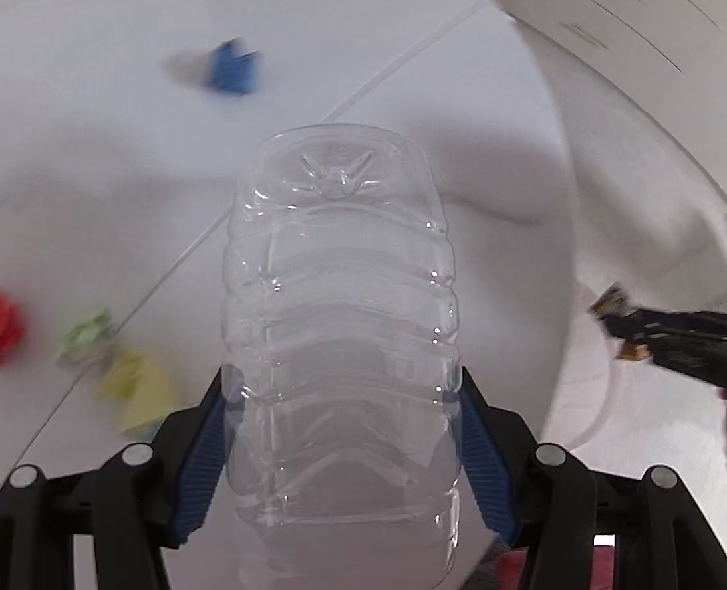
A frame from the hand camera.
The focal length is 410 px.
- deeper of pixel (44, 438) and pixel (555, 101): Pixel (555, 101)
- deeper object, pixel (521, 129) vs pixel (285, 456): Pixel (521, 129)
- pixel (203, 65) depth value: 10.6 inches
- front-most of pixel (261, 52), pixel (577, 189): Pixel (261, 52)
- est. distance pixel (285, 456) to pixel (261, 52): 11.9 inches
